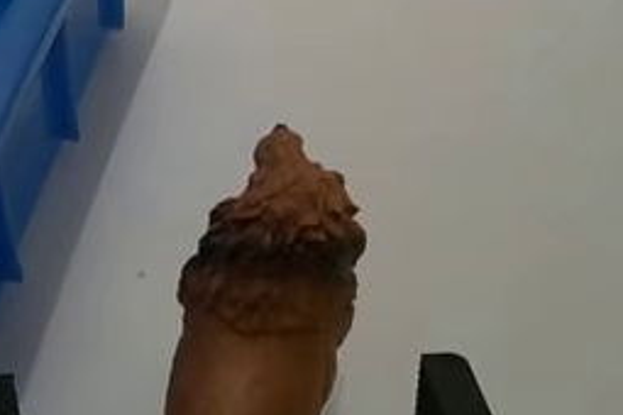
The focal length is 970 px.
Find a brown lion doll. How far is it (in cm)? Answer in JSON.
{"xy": [257, 369], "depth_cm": 17.2}
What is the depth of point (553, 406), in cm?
23.4
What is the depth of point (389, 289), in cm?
25.2
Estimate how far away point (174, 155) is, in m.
0.276
